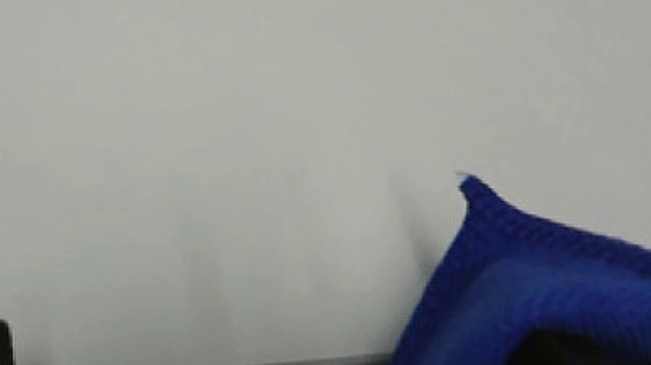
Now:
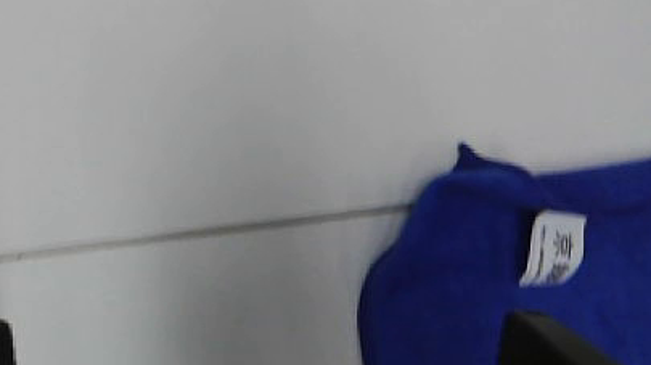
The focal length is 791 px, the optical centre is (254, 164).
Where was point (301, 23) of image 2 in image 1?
[136, 68]
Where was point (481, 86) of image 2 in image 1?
[440, 172]
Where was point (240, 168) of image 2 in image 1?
out of view
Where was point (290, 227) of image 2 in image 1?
out of view
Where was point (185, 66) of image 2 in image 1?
out of view
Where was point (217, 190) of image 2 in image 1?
out of view
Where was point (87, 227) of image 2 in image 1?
out of view
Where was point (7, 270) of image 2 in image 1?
out of view
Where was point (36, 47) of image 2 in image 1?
out of view
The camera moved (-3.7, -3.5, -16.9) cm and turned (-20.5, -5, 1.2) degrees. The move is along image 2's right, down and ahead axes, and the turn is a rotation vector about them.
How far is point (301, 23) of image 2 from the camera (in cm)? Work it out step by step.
Match in image 1: (136, 68)
Lens distortion: small
With the camera's turn undone = (136, 68) rotated by (20.5, 5, -1.2) degrees = (192, -242)
Parallax in y = -242 − 23 = -265 px
Pixels from centre = -242 − 164 = -406 px
Depth = (focal length × move down − pixels from centre × move ahead) / parallax = (791 × (-3.5) − (-406) × (-16.9)) / (-265) = (-2768.5 − 6861.4) / (-265) = -9629.9 / (-265) = 36.3 cm
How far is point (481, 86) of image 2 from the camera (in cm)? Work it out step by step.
Match in image 1: (440, 172)
Lens distortion: small
With the camera's turn undone = (440, 172) rotated by (20.5, 5, -1.2) degrees = (527, -132)
Parallax in y = -132 − 86 = -218 px
Pixels from centre = -132 − 164 = -296 px
Depth = (focal length × move down − pixels from centre × move ahead) / parallax = (791 × (-3.5) − (-296) × (-16.9)) / (-218) = (-2768.5 − 5002.4) / (-218) = -7770.9 / (-218) = 35.6 cm
